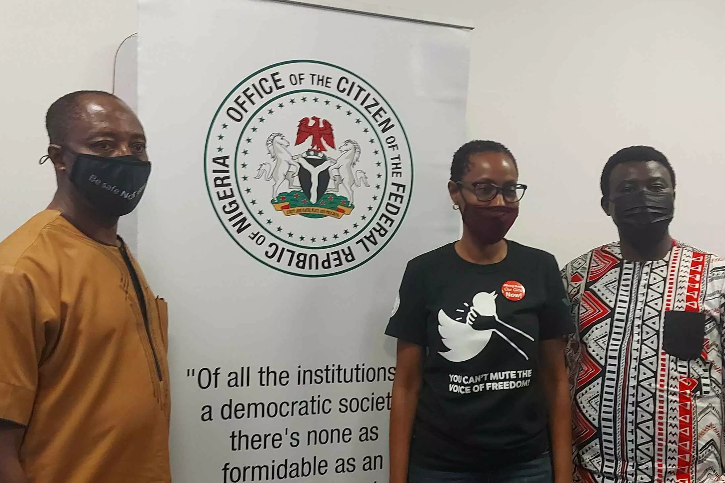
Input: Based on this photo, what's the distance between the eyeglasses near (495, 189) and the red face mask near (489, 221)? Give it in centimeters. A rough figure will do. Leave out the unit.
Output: 8
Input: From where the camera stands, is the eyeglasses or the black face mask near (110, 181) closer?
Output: black face mask
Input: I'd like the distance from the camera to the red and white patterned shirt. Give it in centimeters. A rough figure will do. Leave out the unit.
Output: 177
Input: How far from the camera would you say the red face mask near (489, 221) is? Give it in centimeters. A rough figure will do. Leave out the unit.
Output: 178
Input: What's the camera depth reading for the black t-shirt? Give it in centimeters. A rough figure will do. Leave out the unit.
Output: 174
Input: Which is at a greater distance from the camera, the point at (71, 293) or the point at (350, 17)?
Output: point at (350, 17)
